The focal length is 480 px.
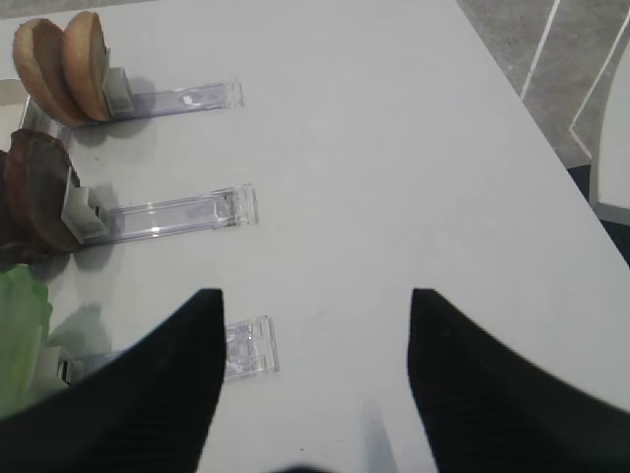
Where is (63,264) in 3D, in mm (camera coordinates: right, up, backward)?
(-199, -34, -379)

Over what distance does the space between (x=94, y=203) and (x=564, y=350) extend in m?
0.36

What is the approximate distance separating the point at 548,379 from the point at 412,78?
456 mm

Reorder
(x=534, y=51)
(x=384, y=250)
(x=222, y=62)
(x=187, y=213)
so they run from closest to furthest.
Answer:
(x=384, y=250)
(x=187, y=213)
(x=222, y=62)
(x=534, y=51)

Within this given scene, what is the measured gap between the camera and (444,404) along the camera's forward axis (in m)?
0.10

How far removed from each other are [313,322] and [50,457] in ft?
0.96

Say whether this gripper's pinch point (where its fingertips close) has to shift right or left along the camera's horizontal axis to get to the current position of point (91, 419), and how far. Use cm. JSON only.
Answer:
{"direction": "left", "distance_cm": 3.0}

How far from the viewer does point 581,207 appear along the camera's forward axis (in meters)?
0.39

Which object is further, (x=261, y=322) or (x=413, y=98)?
(x=413, y=98)

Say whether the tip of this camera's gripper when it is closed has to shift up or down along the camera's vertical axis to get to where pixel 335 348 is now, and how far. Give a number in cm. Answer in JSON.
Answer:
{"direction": "down", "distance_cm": 6.2}

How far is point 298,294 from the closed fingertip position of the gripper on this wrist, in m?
0.24

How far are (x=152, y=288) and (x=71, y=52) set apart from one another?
20.7 centimetres

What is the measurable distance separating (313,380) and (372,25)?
412 millimetres

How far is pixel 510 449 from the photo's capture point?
6.5 centimetres

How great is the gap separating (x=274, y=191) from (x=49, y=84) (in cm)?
20.0

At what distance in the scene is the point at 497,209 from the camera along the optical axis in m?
0.40

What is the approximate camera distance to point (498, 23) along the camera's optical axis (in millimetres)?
1662

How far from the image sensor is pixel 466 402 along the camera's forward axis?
83 millimetres

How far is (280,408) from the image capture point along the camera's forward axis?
0.31 meters

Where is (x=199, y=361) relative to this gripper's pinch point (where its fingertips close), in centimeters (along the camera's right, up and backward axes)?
(-2.4, -0.3, 2.4)

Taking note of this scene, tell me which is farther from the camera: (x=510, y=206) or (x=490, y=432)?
(x=510, y=206)

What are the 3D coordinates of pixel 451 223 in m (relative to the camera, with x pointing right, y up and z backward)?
(0.108, -0.002, -0.389)

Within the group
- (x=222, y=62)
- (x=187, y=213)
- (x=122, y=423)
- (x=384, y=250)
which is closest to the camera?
(x=122, y=423)

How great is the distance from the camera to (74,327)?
34.7cm

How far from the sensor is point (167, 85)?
1.645 feet

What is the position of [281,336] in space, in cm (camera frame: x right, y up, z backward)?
(-2.6, -8.1, -33.7)
